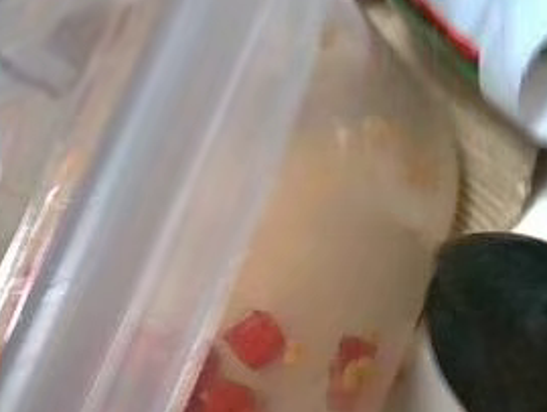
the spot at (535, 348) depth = 8.2cm.
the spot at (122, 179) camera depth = 7.7cm.
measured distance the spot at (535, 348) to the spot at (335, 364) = 4.7cm.
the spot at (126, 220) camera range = 7.9cm.
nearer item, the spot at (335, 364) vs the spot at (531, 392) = The spot at (531, 392).
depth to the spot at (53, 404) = 7.6cm.
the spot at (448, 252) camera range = 10.5cm.
